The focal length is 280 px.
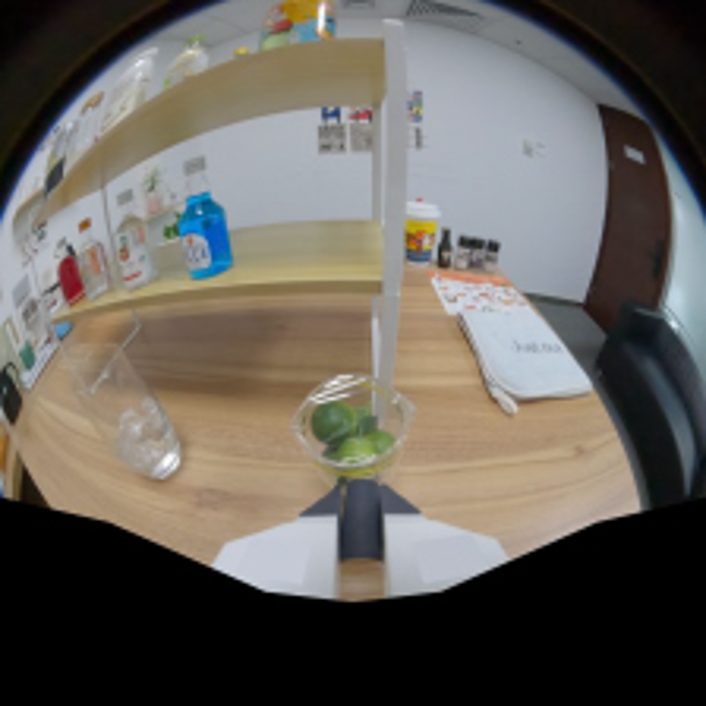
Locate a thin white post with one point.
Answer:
(386, 206)

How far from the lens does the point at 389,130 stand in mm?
108

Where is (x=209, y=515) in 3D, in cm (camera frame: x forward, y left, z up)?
(19.0, 12.8, -14.4)

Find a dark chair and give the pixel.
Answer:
[653,395]

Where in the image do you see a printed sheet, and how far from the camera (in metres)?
(477, 291), 0.515 metres

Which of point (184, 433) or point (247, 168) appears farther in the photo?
point (247, 168)

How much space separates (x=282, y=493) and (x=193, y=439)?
121mm

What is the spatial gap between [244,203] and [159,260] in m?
1.87

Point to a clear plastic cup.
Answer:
(357, 430)

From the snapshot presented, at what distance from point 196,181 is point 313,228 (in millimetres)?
162

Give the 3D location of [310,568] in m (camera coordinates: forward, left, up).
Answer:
(0.063, 0.013, -0.064)

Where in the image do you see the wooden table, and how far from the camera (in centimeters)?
(253, 354), 36.6 centimeters

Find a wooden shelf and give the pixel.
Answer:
(237, 96)

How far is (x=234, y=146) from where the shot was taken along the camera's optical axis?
55.39 inches

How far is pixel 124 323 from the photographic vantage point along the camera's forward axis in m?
0.46

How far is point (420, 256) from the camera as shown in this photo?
0.58m

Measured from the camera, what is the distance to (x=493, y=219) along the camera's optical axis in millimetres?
1717

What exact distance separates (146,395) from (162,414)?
32 millimetres

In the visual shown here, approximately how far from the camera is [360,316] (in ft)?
1.43

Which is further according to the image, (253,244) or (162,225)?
(162,225)

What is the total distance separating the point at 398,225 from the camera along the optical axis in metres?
0.14

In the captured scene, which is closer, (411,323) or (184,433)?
(184,433)

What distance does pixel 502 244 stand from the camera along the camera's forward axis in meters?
1.84
